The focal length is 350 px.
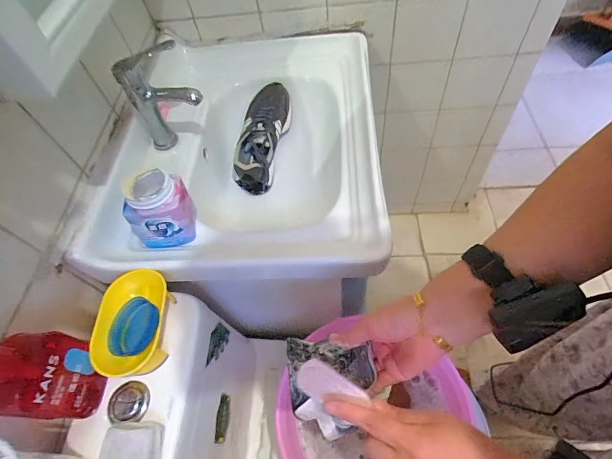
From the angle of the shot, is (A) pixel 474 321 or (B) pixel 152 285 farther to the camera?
(B) pixel 152 285

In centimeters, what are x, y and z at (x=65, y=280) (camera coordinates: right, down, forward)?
(-36.7, 7.8, 53.0)

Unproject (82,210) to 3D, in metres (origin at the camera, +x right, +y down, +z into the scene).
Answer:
(-0.367, -0.031, 0.572)

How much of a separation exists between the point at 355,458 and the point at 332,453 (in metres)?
0.04

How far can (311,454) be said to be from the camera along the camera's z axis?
0.62 metres

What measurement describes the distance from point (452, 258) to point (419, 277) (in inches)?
6.45

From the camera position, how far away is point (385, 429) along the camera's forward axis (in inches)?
12.78

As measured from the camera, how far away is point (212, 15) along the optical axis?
2.819 ft

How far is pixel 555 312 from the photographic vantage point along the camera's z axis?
273 mm

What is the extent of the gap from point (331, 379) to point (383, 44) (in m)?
0.80

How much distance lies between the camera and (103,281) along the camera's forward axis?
0.58m

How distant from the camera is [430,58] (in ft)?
2.96

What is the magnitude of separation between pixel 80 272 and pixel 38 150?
190 millimetres

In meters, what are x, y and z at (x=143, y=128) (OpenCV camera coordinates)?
(-0.322, -0.200, 0.689)

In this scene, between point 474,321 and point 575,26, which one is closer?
point 474,321

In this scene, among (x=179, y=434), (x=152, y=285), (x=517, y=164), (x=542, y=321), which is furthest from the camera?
(x=517, y=164)

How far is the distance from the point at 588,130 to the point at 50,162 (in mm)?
2337

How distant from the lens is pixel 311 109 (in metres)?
0.87

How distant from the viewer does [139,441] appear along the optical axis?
0.44 m

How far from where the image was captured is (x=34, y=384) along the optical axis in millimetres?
396

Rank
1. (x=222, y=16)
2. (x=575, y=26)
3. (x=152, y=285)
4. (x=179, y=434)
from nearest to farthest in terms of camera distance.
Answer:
(x=179, y=434)
(x=152, y=285)
(x=222, y=16)
(x=575, y=26)

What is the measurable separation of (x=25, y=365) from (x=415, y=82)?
1.00 meters
